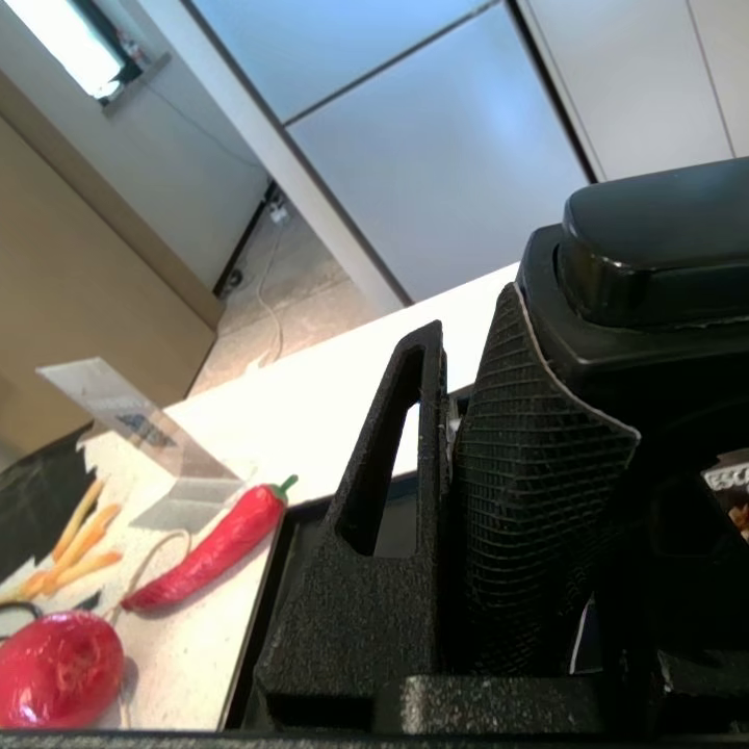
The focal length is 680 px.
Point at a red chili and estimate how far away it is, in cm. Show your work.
Pixel: (210, 546)
Edges: (146, 612), (278, 495)
Apparent size = sqrt((278 - 146)^2 + (612 - 495)^2) = 176 px
Real size: about 13.8 cm
Depth = focal length * real size / apparent size = 680 * 13.8 / 176 = 53.3 cm
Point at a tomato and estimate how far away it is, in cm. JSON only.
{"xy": [54, 666], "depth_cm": 42.2}
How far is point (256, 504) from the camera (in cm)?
49.9
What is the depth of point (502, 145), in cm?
169.6
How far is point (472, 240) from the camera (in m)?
1.923
